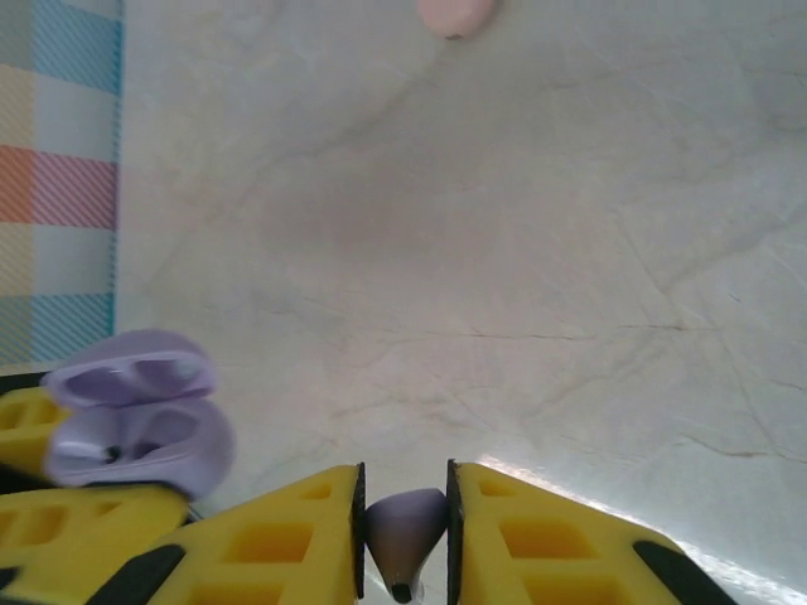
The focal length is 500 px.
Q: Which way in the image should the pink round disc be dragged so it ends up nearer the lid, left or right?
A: left
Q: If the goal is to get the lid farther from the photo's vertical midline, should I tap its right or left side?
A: right
